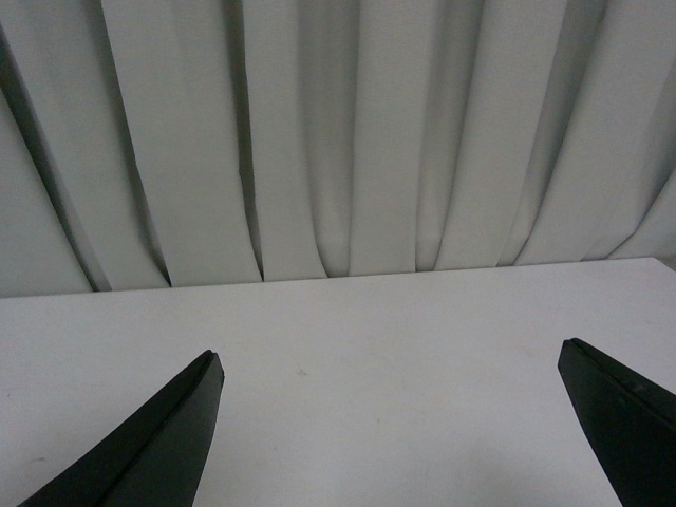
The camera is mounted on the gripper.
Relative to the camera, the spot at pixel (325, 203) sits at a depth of 53.2 centimeters.
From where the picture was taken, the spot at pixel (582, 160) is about 51.0 centimeters away.
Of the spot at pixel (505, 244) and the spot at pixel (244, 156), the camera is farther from the spot at pixel (505, 244).
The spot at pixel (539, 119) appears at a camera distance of 46.3 centimeters.
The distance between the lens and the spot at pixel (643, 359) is 46.8 centimeters.
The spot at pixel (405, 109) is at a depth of 44.7 centimeters.
